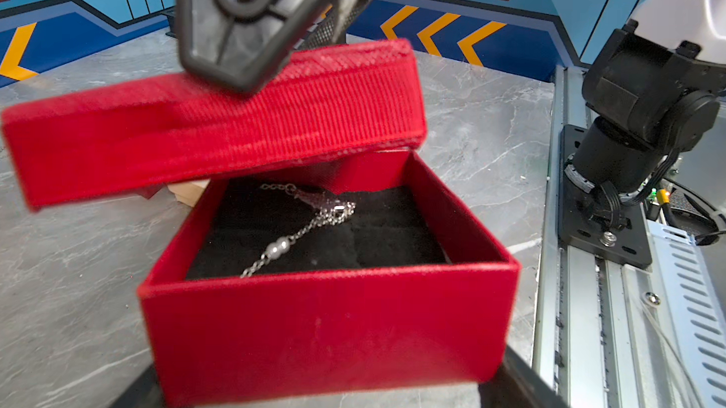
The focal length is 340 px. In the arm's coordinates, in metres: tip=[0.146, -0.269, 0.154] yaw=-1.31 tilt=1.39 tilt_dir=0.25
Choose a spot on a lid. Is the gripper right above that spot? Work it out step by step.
Lid: at (207, 124)
Going straight down, the gripper lands: below the image
Error right in the image ≈ -0.030 m
Error up in the image ≈ 0.013 m
Image right, in the arm's axes = (cos(yaw), sin(yaw)) = (cos(-1.31), sin(-1.31)) = (0.258, -0.966)
Image up, in the arm's axes = (-sin(yaw), cos(yaw)) = (0.966, 0.258)
Move = error right × image right + error up × image up = -0.030 × (0.258, -0.966) + 0.013 × (0.966, 0.258) = (0.005, 0.032) m
Goal = tip + move = (0.146, -0.269) + (0.005, 0.032) = (0.151, -0.237) m
Distance to move = √(0.005² + 0.032²) = 0.032 m
Lined up (within 0.02 m)? 0.032 ≥ 0.02, so no
